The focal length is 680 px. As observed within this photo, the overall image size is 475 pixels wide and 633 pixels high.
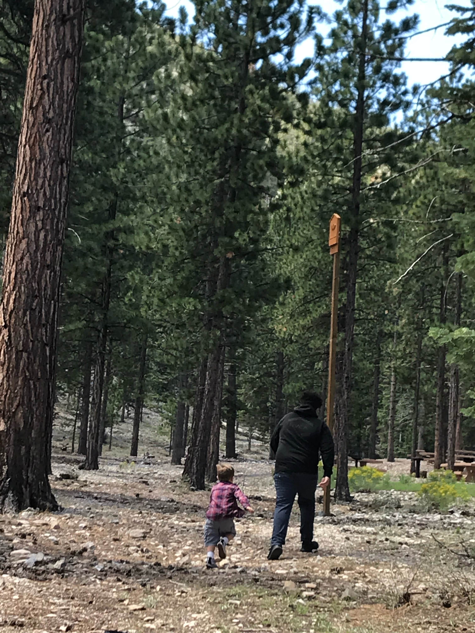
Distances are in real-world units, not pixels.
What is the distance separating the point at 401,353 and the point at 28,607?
28.1 metres

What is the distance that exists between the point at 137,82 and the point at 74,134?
25.8 ft

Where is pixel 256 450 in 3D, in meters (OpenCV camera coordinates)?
(1.56, 10.83, 54.78)

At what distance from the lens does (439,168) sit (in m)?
14.1

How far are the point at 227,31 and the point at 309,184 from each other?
13.7 ft

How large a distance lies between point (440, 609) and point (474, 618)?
35 cm

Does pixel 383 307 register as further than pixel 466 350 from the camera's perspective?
Yes

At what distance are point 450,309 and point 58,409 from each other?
114 ft

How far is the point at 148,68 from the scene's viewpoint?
20.4 metres

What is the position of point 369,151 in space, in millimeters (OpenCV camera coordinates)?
(3377, -4238, 17438)

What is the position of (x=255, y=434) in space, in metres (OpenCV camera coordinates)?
(1.86, 12.51, 72.25)

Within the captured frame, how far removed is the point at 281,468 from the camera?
26.5ft

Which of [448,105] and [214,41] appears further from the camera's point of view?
[214,41]

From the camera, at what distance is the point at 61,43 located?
9.10 metres

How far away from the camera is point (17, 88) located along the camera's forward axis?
1369 centimetres

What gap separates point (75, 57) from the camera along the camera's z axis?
9.27 meters

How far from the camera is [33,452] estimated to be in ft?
28.5

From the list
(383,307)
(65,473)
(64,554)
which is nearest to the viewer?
(64,554)

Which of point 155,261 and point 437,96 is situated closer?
point 437,96

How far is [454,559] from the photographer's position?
295 inches

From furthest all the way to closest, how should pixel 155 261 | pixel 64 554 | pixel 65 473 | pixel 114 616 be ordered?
pixel 155 261 → pixel 65 473 → pixel 64 554 → pixel 114 616

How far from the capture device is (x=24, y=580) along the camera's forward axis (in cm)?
525

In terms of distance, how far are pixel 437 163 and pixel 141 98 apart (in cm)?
1008
